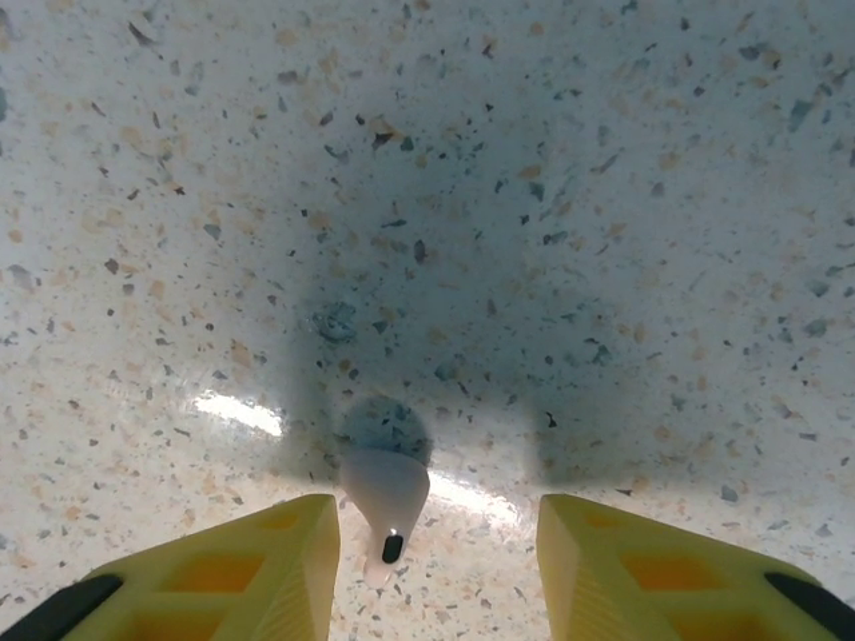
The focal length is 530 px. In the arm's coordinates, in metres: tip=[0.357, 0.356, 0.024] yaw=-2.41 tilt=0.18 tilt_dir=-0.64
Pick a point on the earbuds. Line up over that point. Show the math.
Earbuds: at (385, 492)
Spot straight below the gripper: (438, 489)
Error right in the picture ≈ -0.010 m
Error up in the picture ≈ 0.006 m
Picture right, in the arm's axes = (cos(yaw), sin(yaw)) = (cos(-2.41), sin(-2.41)) = (-0.744, -0.668)
Picture up, in the arm's axes = (-sin(yaw), cos(yaw)) = (0.668, -0.744)
Move = error right × picture right + error up × picture up = -0.010 × (-0.744, -0.668) + 0.006 × (0.668, -0.744) = (0.011, 0.002) m
Target = tip + move = (0.357, 0.356) + (0.011, 0.002) = (0.368, 0.358) m
Distance to move = √(0.011² + 0.002²) = 0.011 m
Lined up before moving (within 0.02 m)? 0.011 < 0.02, so yes
